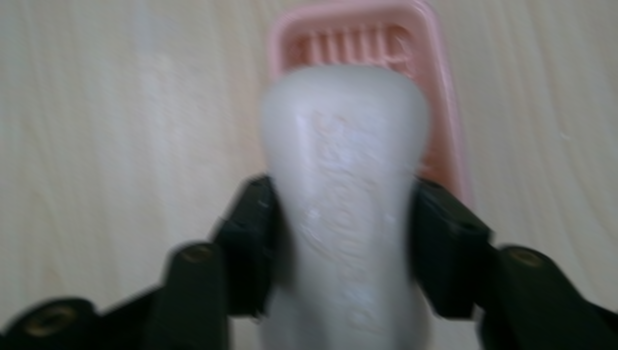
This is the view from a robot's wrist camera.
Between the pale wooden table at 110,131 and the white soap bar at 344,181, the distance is 16.7 cm.
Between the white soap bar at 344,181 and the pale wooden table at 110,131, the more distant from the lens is the pale wooden table.
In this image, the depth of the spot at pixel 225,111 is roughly 18.2 cm.
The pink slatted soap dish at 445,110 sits 14.9 cm from the camera.
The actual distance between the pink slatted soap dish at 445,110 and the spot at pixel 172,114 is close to 14.6 cm.
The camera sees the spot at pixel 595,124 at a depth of 17.9 cm.
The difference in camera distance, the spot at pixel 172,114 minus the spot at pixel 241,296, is 11.3 cm.
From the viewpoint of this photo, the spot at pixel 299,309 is 7.1 cm away.
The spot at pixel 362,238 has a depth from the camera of 7.0 cm.
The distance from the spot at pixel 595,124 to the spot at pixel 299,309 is 20.6 cm.
